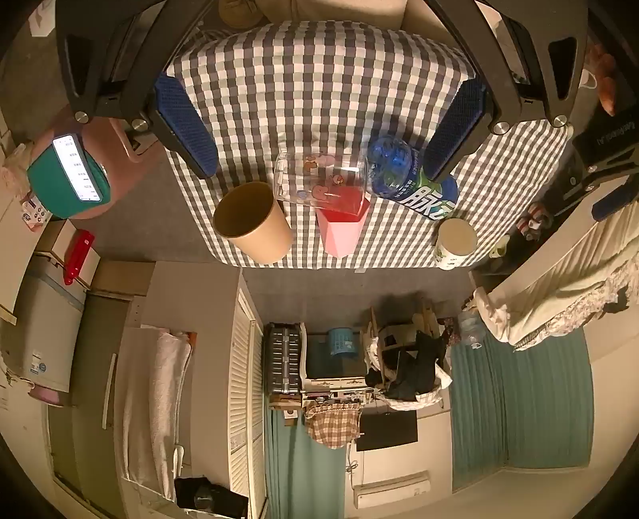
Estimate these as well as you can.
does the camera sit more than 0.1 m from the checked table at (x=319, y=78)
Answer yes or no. Yes.
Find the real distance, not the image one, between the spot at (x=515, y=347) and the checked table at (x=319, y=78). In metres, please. 1.69 m.
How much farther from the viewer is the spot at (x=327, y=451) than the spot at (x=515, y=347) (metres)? 0.90 m.
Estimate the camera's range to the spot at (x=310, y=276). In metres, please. 1.62 m.
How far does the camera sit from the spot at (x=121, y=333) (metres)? 1.09 m.
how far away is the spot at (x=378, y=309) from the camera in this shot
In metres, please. 2.15 m.
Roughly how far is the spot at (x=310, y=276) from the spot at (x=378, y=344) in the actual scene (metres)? 0.82 m.
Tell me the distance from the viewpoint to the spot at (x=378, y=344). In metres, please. 1.83 m.
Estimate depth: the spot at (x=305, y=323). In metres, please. 2.41 m.
